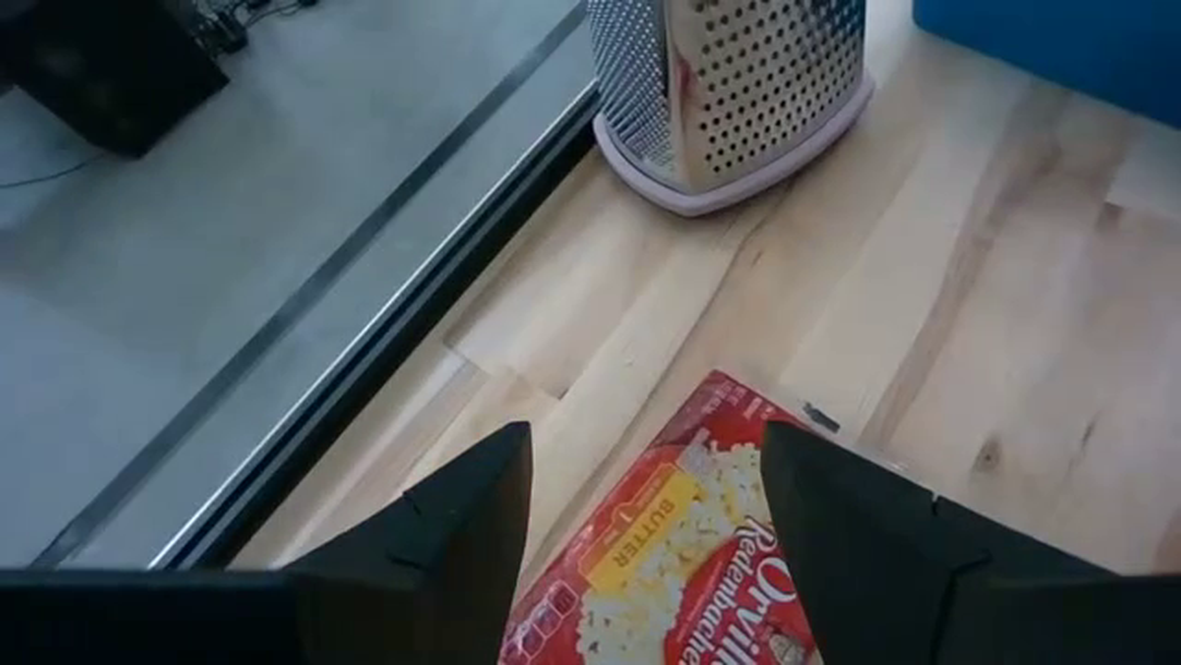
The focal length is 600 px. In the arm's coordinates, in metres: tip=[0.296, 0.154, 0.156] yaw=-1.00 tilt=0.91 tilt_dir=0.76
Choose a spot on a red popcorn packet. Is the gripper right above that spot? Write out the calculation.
Red popcorn packet: at (692, 555)
Spot straight below the gripper: (711, 577)
Offset right in the image ≈ -0.008 m
Offset up in the image ≈ 0.008 m
Image right, in the arm's axes = (cos(yaw), sin(yaw)) = (cos(-1.00), sin(-1.00)) = (0.540, -0.841)
Image up, in the arm's axes = (-sin(yaw), cos(yaw)) = (0.841, 0.540)
Move = offset right × image right + offset up × image up = -0.008 × (0.540, -0.841) + 0.008 × (0.841, 0.540) = (0.002, 0.011) m
Goal = tip + move = (0.296, 0.154) + (0.002, 0.011) = (0.298, 0.165) m
Distance to move = √(0.002² + 0.011²) = 0.011 m
Lined up (within 0.02 m)? 0.011 < 0.02, so yes
